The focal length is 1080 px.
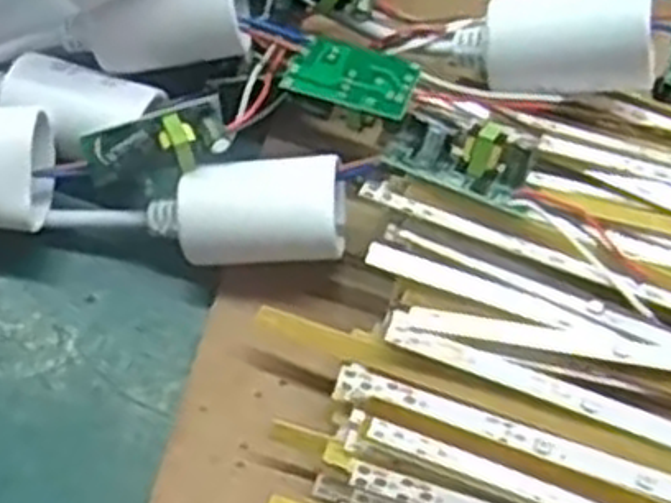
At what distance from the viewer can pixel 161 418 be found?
285 mm

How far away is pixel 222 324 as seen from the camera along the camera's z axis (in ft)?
0.969

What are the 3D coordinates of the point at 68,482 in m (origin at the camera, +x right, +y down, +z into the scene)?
(-0.069, 0.059, 0.274)

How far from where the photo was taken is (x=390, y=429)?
26.1 cm

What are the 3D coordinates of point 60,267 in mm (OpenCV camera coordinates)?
(-79, 4, 307)

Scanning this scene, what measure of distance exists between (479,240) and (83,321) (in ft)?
0.364

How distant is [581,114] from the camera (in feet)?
1.040

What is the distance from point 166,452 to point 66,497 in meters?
0.028

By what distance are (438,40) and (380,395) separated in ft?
0.353

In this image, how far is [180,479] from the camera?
274 millimetres

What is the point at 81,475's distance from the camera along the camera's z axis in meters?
0.275

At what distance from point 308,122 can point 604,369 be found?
118mm

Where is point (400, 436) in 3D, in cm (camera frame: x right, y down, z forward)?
(1.6, 4.5, 26.1)

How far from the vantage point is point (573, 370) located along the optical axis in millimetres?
271

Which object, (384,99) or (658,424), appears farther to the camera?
(384,99)

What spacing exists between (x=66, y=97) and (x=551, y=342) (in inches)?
5.86

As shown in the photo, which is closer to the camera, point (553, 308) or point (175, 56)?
point (553, 308)

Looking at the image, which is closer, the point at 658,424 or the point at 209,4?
the point at 658,424

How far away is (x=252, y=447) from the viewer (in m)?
0.280

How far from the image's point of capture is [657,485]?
10.36 inches
